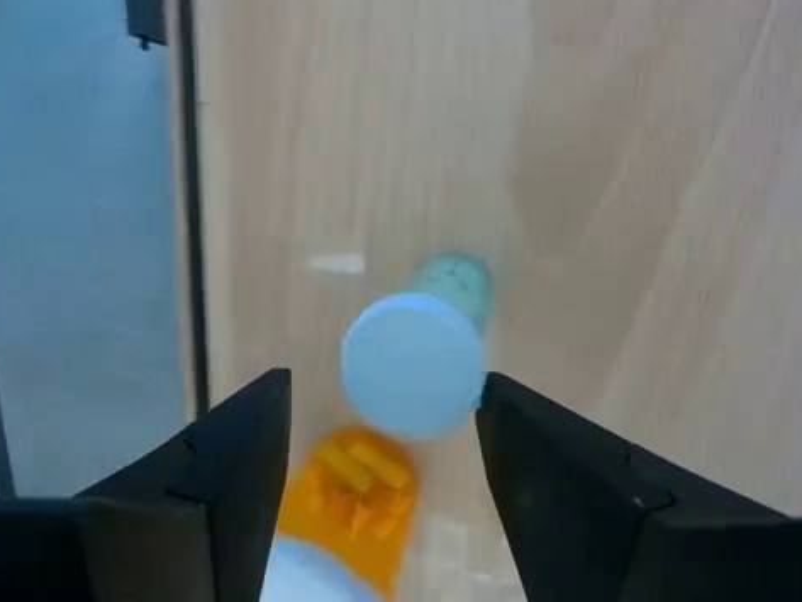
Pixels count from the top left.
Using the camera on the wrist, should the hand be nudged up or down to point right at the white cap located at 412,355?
up
